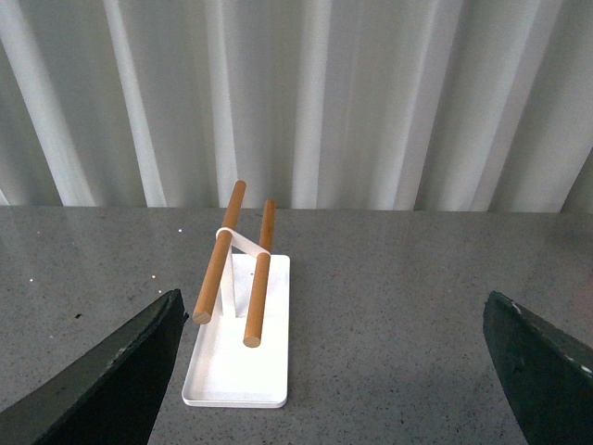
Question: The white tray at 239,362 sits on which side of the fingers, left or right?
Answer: Confirmed: left.

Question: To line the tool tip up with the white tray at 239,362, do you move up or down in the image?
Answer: In the picture, down.

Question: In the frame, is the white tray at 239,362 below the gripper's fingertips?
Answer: Yes.

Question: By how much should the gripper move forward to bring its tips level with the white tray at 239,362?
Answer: Looks like 0.207m.

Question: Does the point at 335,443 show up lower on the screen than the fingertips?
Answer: Yes.

